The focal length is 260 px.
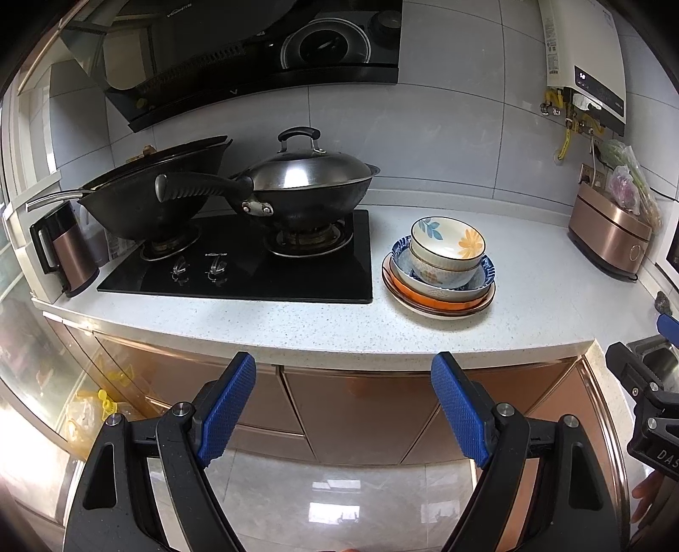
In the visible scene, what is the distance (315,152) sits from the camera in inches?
17.14

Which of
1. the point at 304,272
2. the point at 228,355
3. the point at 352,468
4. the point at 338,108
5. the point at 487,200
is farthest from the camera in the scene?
the point at 352,468

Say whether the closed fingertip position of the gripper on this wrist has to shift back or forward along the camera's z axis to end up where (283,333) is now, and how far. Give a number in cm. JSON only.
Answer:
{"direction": "forward", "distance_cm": 23.1}

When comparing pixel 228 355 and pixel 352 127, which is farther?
pixel 352 127

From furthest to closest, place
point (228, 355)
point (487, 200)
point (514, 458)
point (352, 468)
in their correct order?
point (352, 468) → point (487, 200) → point (228, 355) → point (514, 458)

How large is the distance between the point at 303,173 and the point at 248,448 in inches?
35.71

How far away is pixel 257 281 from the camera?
17.93 inches

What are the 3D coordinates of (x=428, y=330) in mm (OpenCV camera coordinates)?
(126, 62, 359)

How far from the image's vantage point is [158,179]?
20.0cm

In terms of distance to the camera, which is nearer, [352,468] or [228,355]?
[228,355]

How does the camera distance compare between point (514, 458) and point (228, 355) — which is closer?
point (514, 458)

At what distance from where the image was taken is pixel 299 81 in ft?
1.677

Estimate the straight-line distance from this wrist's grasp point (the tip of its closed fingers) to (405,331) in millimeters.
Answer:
248

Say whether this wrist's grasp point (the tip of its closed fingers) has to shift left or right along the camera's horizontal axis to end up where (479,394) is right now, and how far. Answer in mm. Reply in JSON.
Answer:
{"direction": "right", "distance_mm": 51}

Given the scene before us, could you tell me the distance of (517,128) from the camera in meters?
0.554

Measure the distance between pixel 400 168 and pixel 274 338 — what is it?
23.74 inches

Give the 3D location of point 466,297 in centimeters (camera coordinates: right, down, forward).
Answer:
(17.0, 1.4, 32.6)

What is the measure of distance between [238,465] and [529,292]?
1.124m

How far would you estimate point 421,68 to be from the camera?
50.0cm

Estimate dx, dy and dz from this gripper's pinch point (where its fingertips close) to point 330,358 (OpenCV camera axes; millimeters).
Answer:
(-13, 62, 214)

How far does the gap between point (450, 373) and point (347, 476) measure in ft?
3.232

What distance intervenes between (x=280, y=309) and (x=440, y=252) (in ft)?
0.891

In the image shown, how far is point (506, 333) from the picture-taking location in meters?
0.342

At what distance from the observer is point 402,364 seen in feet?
1.127

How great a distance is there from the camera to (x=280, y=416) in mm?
514

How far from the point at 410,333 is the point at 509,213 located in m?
0.665

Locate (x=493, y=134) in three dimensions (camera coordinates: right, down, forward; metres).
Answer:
(0.458, -0.454, 0.587)
